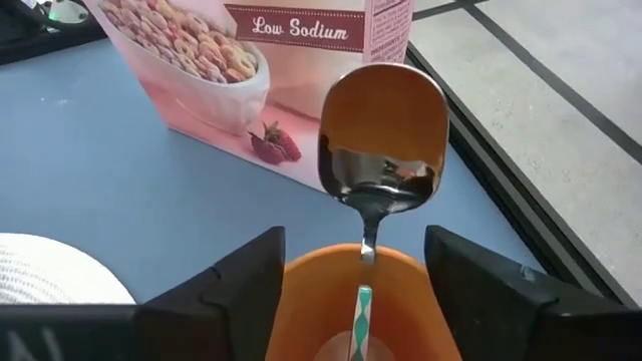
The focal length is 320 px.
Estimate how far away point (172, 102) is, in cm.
24.9
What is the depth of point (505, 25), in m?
1.655
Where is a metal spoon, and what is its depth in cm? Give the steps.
Position in the image: (381, 130)
Edges: (367, 263), (392, 64)
Span in the image = sqrt((392 - 367)^2 + (263 - 64)^2) = 201 px
Real span: about 7.1 cm
Depth = focal length * real span / span in the image = 320 * 7.1 / 201 = 11.3 cm
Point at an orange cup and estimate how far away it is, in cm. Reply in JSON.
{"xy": [401, 301], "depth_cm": 12.6}
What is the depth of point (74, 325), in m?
0.034
